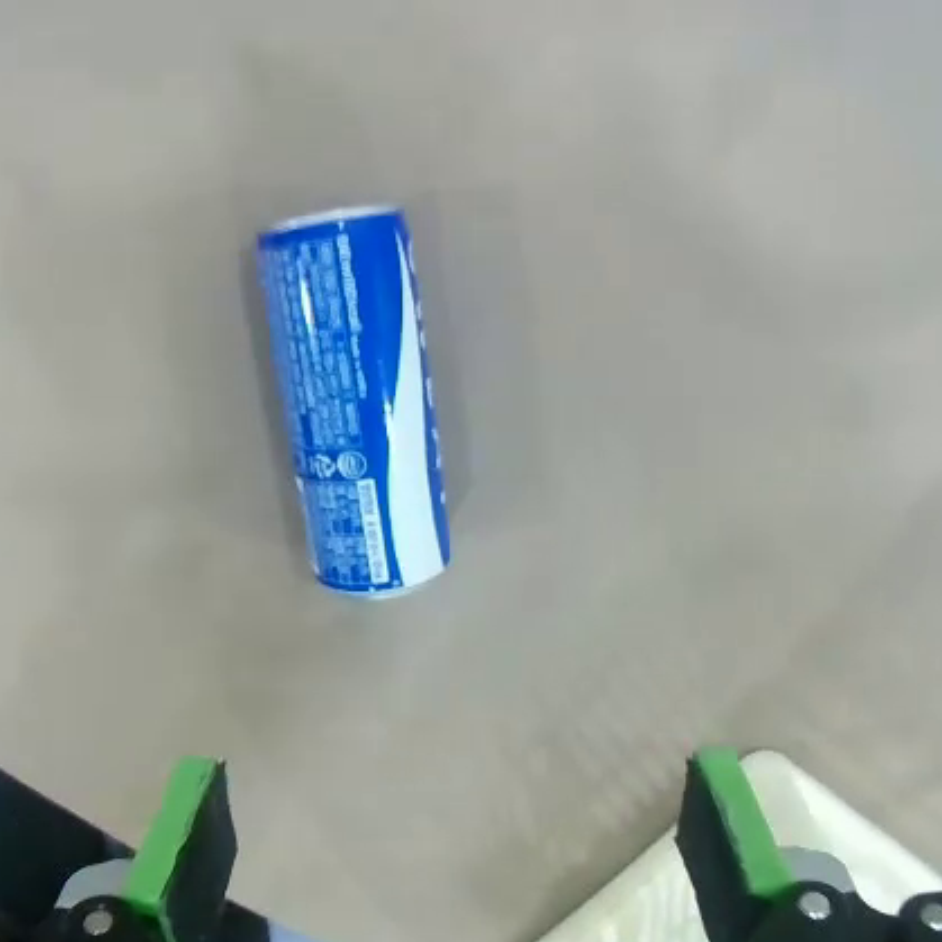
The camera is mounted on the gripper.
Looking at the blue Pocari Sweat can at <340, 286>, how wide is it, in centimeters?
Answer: 4.9
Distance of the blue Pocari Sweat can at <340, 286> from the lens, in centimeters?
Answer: 24.9
